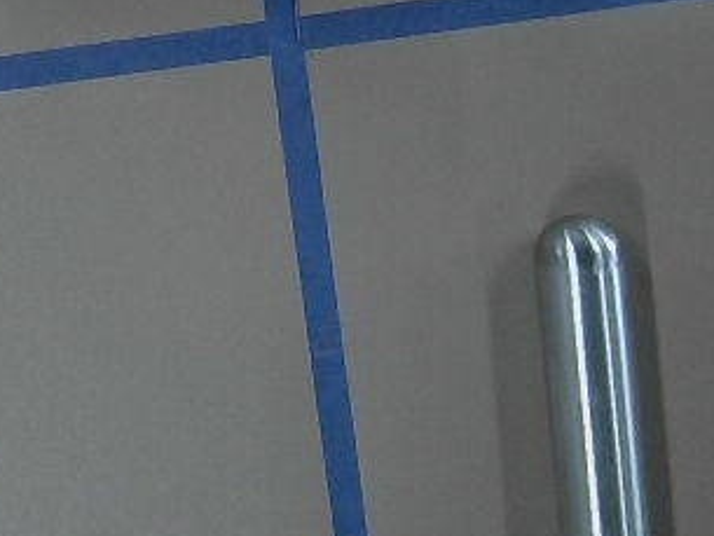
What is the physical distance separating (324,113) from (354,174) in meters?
0.020

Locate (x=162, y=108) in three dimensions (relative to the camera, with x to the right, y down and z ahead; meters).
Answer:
(-0.055, -0.045, 0.303)

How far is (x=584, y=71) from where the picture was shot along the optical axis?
0.312m

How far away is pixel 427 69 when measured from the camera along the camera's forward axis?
308 mm

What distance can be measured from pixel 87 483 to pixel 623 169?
181 millimetres

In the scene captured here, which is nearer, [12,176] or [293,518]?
[12,176]

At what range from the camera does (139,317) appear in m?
0.314

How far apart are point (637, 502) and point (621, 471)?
11mm

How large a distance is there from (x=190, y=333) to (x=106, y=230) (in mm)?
39

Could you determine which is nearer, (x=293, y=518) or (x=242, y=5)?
(x=242, y=5)

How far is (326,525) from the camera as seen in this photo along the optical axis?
0.332 metres

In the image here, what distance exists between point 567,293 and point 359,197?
65mm

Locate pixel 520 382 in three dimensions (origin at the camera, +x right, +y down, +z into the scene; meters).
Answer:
(0.048, 0.033, 0.329)

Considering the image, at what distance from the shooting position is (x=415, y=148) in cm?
31.2

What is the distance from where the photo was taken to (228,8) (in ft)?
0.980

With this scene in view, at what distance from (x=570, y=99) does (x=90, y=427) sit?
168mm

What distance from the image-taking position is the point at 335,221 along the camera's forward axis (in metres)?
0.314

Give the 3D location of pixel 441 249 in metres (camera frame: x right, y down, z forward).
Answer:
(0.024, -0.006, 0.318)

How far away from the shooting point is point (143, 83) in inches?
11.85

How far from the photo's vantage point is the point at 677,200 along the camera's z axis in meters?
0.322
